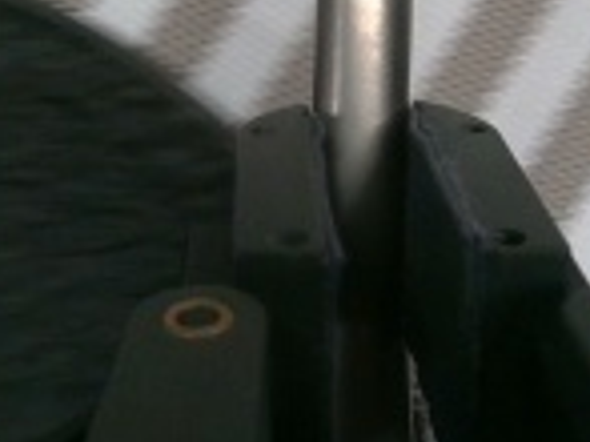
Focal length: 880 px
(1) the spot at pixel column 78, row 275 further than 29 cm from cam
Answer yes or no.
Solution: no
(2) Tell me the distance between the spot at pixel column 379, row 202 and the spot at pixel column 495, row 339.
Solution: ~2.9 cm
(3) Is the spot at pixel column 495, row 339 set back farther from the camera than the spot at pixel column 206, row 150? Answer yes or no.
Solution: no
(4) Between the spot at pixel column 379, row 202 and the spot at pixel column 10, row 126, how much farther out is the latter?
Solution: ~3.6 cm
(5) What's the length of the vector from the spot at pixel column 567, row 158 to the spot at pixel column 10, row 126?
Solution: ~9.3 cm
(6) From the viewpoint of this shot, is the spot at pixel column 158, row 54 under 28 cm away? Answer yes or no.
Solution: yes
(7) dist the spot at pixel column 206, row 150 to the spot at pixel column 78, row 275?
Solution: ~2.9 cm
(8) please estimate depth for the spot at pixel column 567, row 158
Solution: ~15.0 cm
